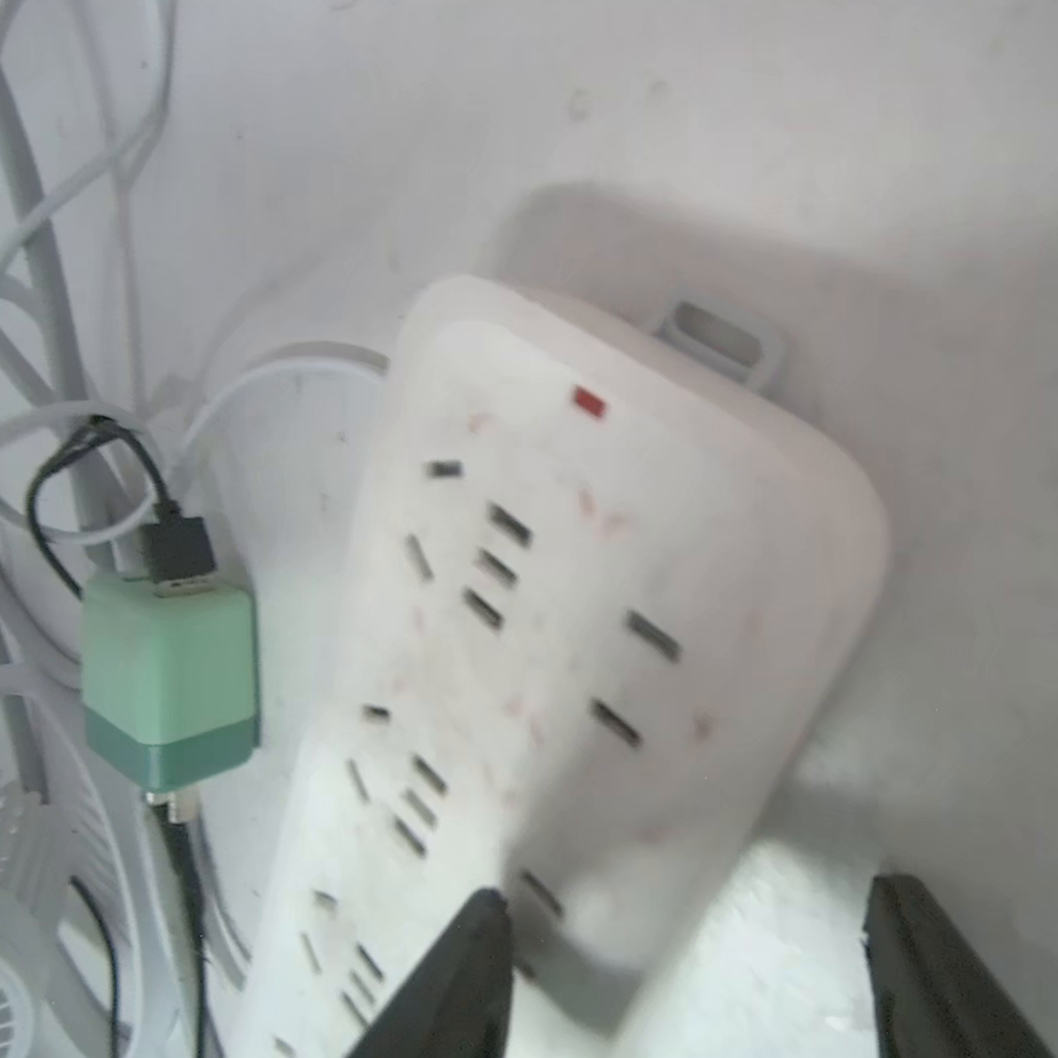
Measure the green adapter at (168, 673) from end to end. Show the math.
Physical size ≈ 4.7 cm
Opposite edges: (168, 586), (168, 791)
Size in pixels = 791 − 586 = 205 px
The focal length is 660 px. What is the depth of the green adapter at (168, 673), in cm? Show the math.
Depth = focal length × physical size / size in pixels = 660 × 4.7 / 205 = 15.1 cm
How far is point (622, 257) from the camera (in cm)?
10.4
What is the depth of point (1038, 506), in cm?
8.1
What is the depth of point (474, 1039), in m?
0.07
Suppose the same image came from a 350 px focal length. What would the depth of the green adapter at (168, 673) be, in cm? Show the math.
Depth = focal length × physical size / size in pixels = 350 × 4.7 / 205 = 8.0 cm
